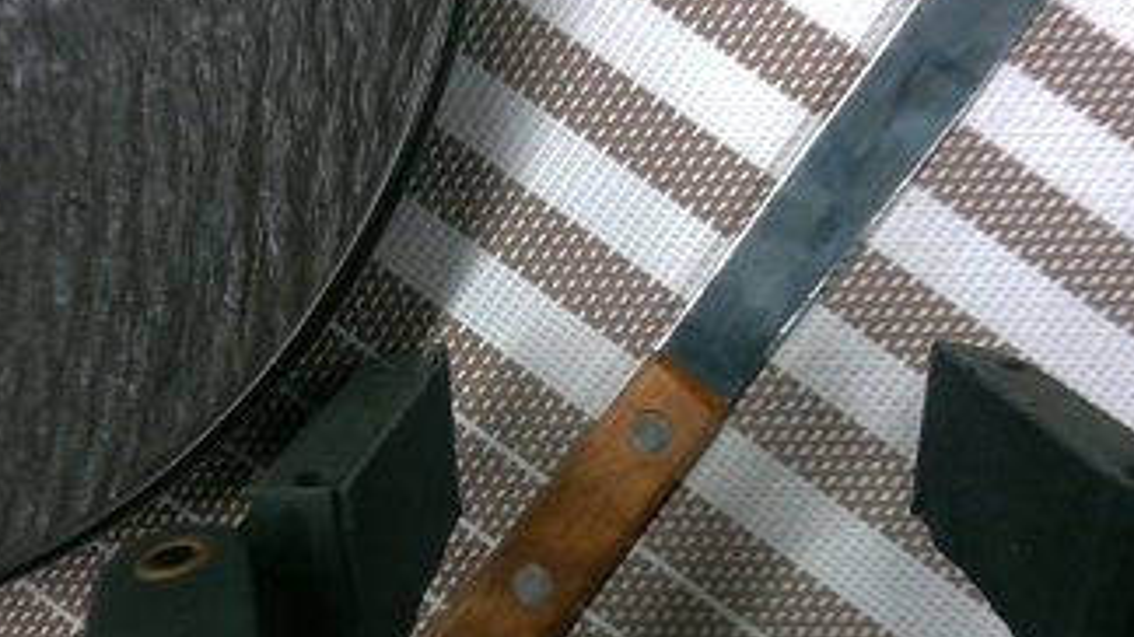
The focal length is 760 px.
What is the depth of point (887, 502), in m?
0.119
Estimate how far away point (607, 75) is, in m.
0.121
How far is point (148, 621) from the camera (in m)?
0.056
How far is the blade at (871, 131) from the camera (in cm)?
11.2
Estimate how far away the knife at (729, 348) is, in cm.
11.2
